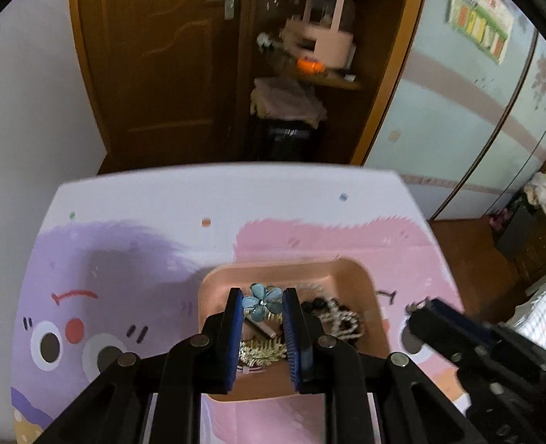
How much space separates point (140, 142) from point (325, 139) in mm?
1091

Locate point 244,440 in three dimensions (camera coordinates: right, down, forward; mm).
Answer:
(-24, 211, 159)

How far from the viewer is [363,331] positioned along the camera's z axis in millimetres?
228

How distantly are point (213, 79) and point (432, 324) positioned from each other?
1347 millimetres

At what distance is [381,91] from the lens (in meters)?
0.598

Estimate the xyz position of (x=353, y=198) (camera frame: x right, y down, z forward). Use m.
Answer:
(0.131, -0.039, 0.375)

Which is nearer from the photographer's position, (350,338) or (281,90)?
(350,338)

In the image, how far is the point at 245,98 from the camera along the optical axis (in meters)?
1.192

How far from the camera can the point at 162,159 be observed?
141.1 cm

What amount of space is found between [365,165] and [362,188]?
0.553 meters

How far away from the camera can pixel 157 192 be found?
32.9 cm

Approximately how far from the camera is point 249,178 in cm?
36.7

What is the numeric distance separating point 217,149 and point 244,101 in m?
0.379

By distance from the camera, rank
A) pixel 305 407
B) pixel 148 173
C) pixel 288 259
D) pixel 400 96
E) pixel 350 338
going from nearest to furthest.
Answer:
1. pixel 305 407
2. pixel 350 338
3. pixel 288 259
4. pixel 148 173
5. pixel 400 96

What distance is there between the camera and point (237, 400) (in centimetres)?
17.8

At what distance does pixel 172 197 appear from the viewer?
1.071ft

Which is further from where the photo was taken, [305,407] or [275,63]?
[275,63]

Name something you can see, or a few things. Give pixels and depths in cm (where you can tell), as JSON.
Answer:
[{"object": "wardrobe", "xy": [474, 100]}, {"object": "gold leaf clip", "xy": [262, 351], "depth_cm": 20.1}, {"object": "table", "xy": [143, 213], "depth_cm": 30.3}, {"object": "blue flower clip", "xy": [262, 299]}, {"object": "pink tray", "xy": [353, 273], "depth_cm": 25.1}, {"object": "wooden door", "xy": [159, 62], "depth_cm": 92.5}]
